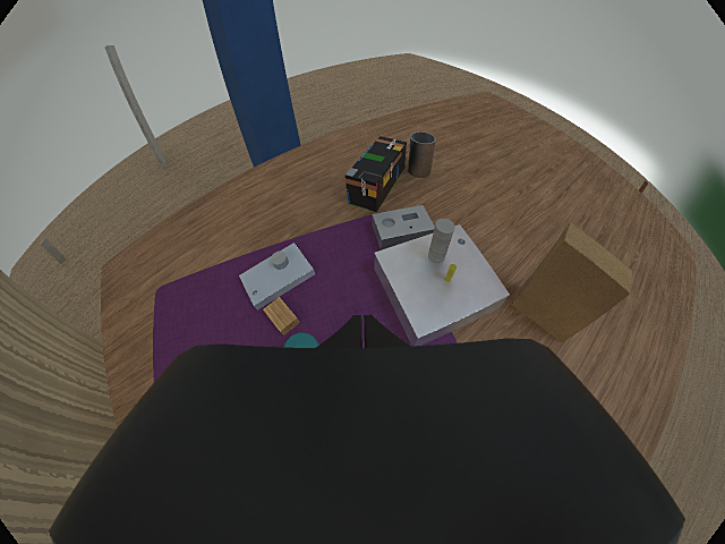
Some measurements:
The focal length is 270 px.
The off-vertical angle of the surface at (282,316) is 90 deg.
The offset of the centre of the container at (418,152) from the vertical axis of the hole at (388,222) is 18.4 cm.
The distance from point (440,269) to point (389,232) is 9.6 cm.
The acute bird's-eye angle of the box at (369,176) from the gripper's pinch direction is 63 deg.
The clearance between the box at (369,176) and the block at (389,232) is 2.9 cm.
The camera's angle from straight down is 33 deg.
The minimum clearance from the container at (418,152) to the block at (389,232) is 10.8 cm.
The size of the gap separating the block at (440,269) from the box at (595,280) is 2.2 cm.
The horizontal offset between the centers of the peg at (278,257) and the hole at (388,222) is 17.0 cm.
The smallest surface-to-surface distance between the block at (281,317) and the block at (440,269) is 12.3 cm.
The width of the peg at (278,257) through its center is 2.4 cm.
